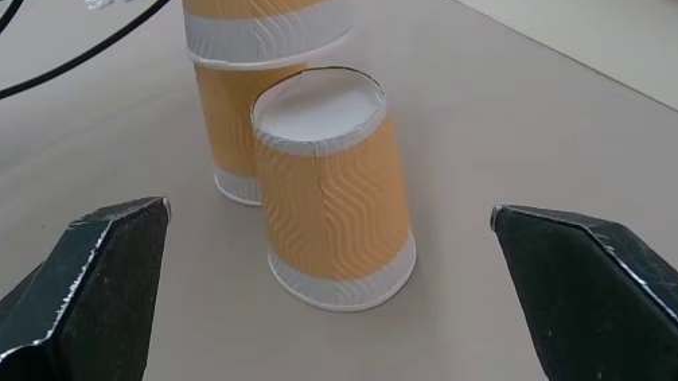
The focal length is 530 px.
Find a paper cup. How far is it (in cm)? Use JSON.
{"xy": [341, 237], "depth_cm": 20.5}
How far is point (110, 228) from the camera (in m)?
0.07
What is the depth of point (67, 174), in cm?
34.0
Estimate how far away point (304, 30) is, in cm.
20.0
